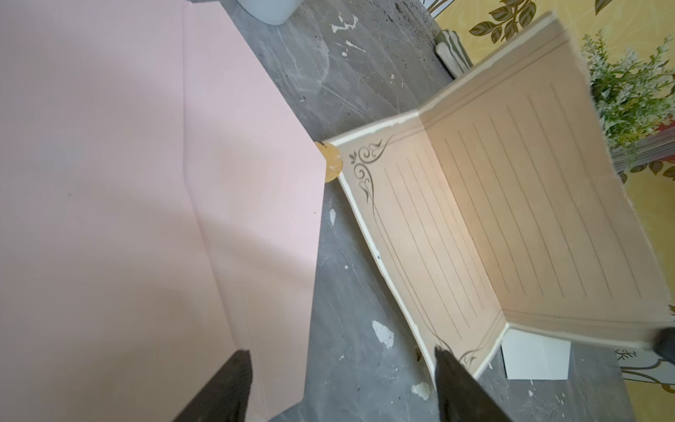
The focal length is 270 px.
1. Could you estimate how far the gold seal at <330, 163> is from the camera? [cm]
About 16 centimeters
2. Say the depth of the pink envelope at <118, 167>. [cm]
About 12 centimeters
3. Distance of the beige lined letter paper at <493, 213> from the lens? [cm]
About 24 centimeters
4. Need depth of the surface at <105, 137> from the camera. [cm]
About 12 centimeters
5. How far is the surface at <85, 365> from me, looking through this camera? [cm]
About 9 centimeters
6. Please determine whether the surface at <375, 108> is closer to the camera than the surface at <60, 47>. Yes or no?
No
